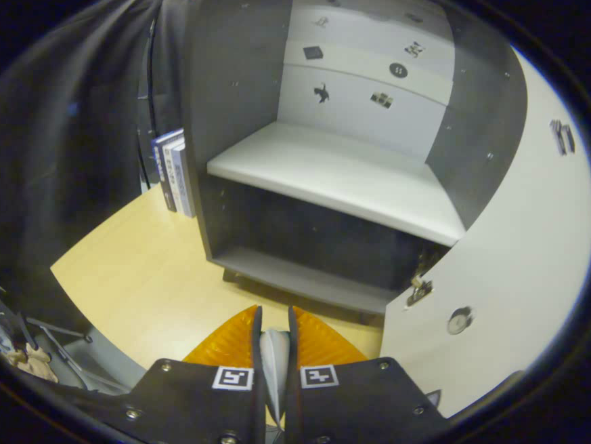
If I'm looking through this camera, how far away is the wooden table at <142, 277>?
16.2 inches
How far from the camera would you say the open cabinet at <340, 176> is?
10.6 inches
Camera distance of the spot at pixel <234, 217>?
15.2 inches
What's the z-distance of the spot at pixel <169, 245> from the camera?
19.8 inches
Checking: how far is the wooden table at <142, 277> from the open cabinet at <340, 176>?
19.0 inches
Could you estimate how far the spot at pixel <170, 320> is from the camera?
13.9 inches
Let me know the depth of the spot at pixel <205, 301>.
15.9 inches
